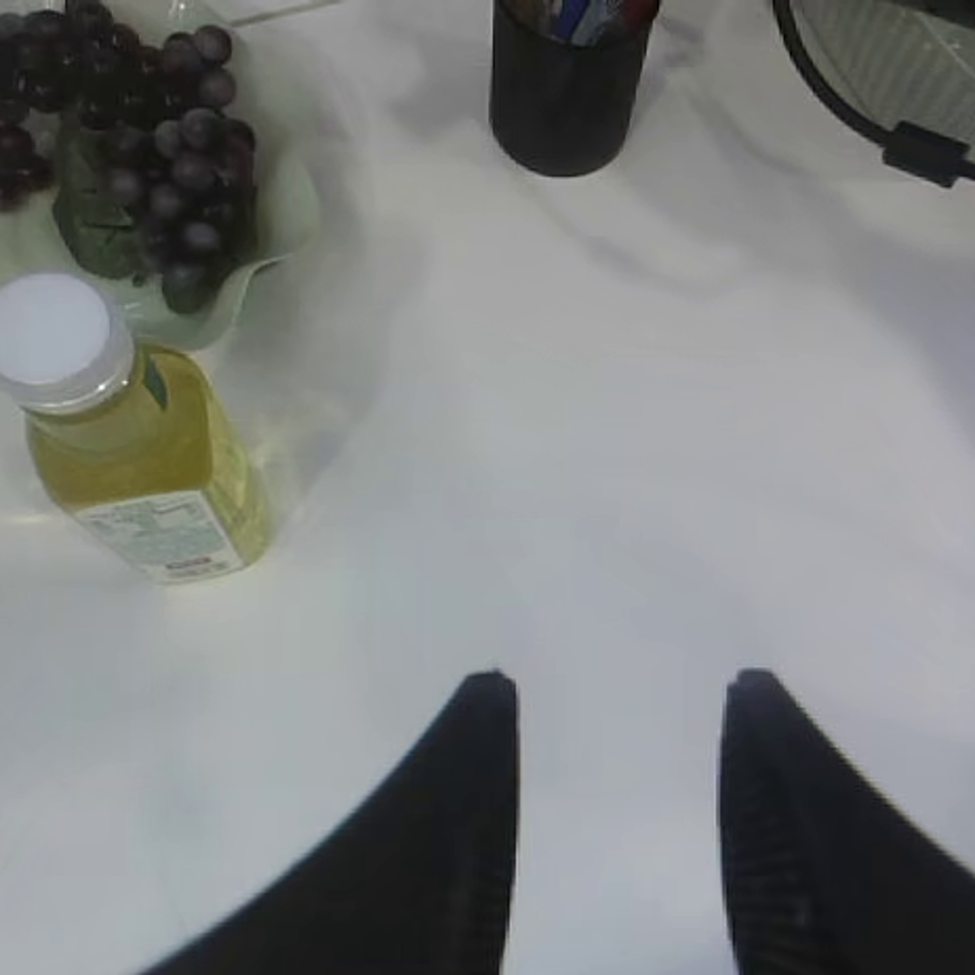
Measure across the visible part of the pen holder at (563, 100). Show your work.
Actual span ~ 7.7 cm
Edge pixels: (491, 87), (636, 91)
Span in pixels = sqrt((636 - 491)**2 + (91 - 87)**2) = 145 px
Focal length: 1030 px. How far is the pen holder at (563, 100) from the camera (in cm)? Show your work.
Distance = focal length * actual span / span in pixels = 1030 * 7.7 / 145 = 54.7 cm
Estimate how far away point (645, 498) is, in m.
0.531
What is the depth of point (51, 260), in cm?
52.7
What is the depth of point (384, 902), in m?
0.074
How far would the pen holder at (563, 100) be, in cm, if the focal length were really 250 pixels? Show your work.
Distance = focal length * actual span / span in pixels = 250 * 7.7 / 145 = 13.3 cm
